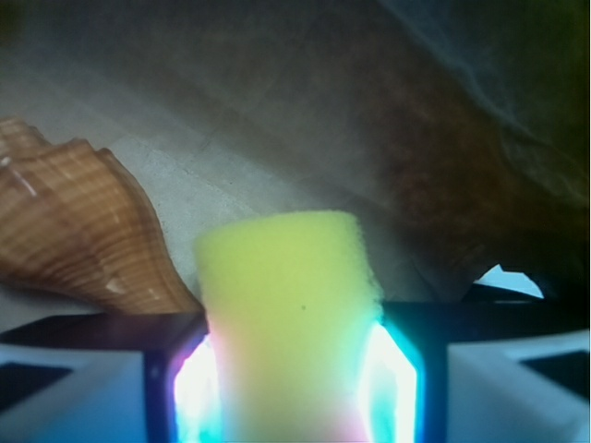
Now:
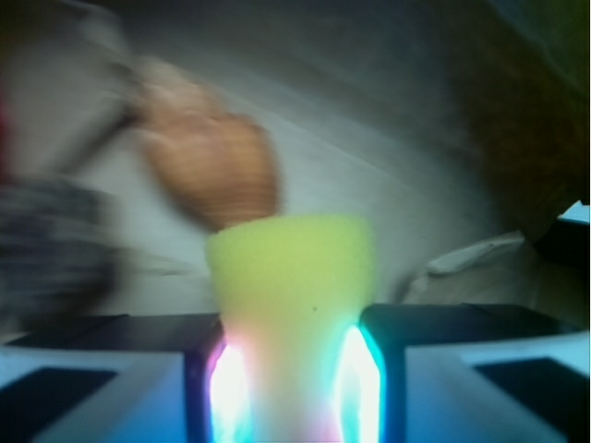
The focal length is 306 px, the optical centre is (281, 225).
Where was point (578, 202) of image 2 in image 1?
[497, 267]
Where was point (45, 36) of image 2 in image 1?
out of view
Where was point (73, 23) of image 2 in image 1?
out of view
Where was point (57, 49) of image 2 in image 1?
out of view
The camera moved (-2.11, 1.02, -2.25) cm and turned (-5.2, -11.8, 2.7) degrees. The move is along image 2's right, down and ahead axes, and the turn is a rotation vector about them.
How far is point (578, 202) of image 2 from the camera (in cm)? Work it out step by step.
In image 1: (497, 267)
Lens distortion: too large to triangulate
Estimated depth: about 10.0 cm
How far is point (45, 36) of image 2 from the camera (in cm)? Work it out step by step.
In image 1: out of view, so can't triangulate
Estimated depth: about 10.3 cm
